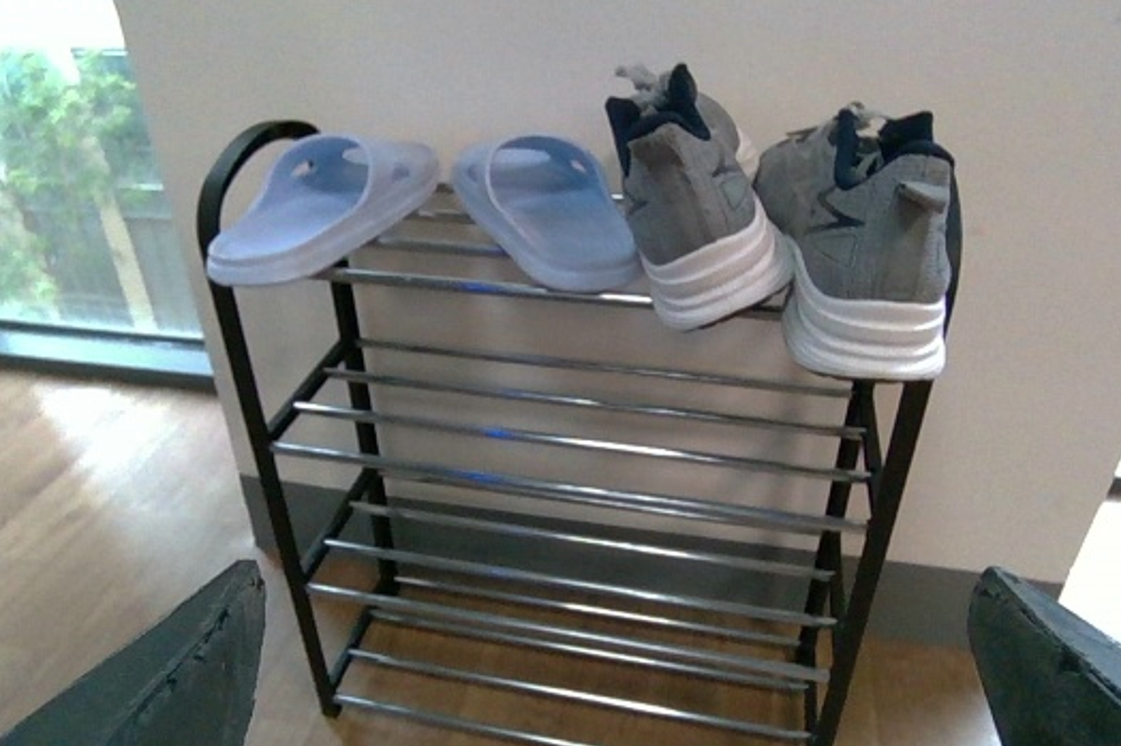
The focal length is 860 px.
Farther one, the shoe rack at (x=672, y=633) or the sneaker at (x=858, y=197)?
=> The shoe rack.
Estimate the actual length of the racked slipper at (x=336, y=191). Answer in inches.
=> 6.4 inches.
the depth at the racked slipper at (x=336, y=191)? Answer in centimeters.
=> 59.2 centimeters.
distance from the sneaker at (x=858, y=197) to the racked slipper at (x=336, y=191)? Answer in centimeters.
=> 35.2 centimeters.
